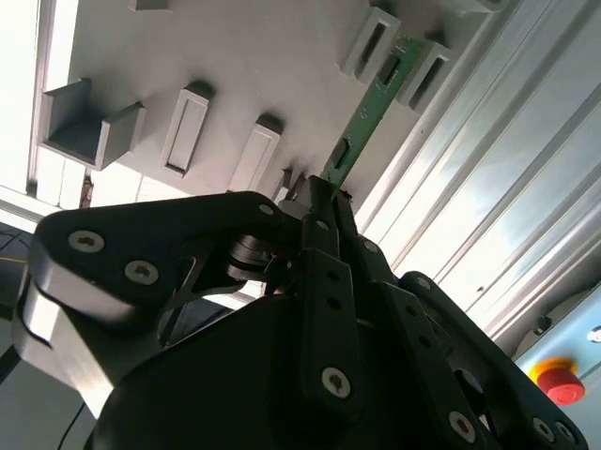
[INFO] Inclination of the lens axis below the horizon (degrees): 58 deg
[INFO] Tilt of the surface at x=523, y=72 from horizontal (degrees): 0 deg
